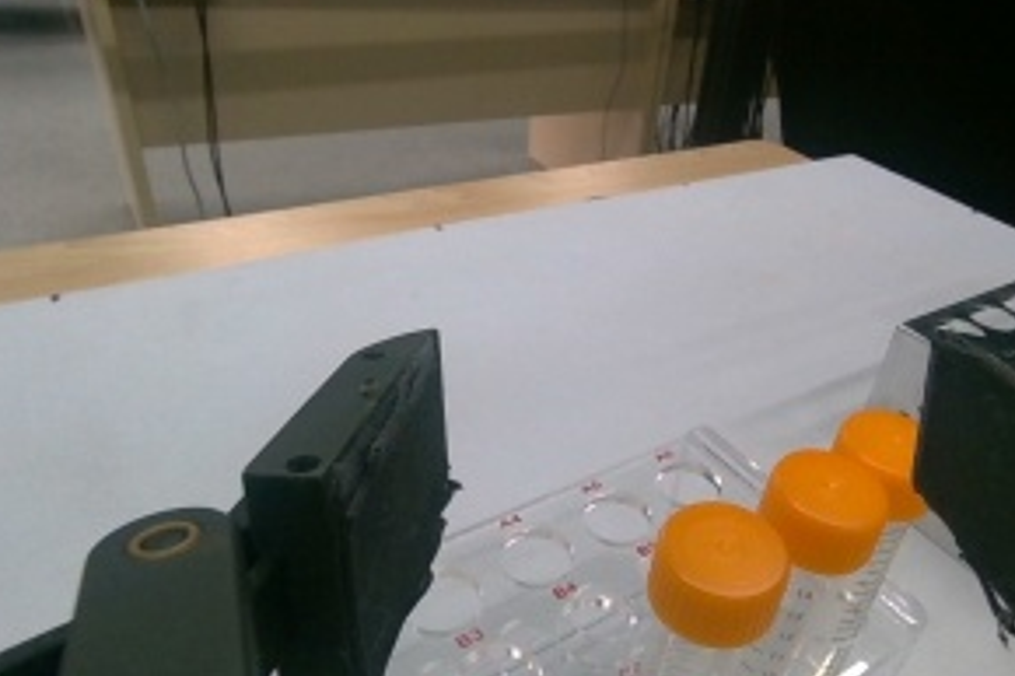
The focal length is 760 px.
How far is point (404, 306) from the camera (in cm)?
39.0
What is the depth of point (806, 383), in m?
0.373
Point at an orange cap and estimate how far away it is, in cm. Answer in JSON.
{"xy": [722, 565], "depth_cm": 11.3}
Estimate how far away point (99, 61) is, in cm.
134.0
